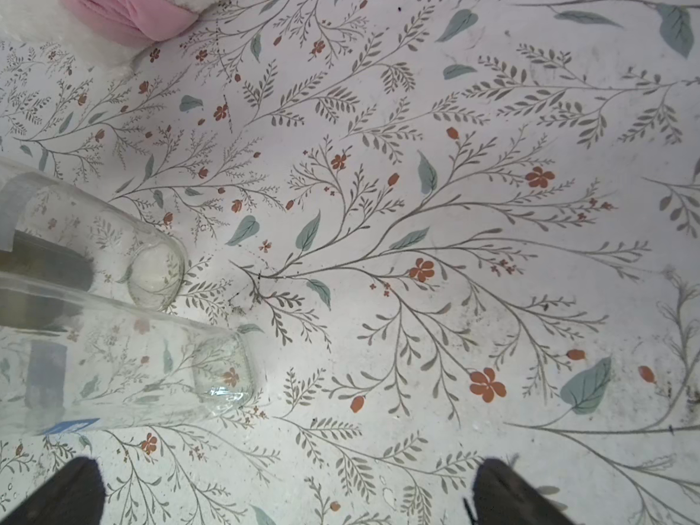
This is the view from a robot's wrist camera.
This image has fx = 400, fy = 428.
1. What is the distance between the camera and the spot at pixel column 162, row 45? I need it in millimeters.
I'd say 434 mm.
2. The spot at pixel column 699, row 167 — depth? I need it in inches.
The camera is 10.2 in from the spot at pixel column 699, row 167.
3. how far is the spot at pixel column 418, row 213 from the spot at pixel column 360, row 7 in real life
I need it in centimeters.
They're about 19.4 cm apart.
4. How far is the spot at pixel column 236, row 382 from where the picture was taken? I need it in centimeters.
The spot at pixel column 236, row 382 sits about 28.7 cm away.
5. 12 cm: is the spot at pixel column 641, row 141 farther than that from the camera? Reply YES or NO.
YES
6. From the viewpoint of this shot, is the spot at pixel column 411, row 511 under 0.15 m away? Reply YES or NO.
NO
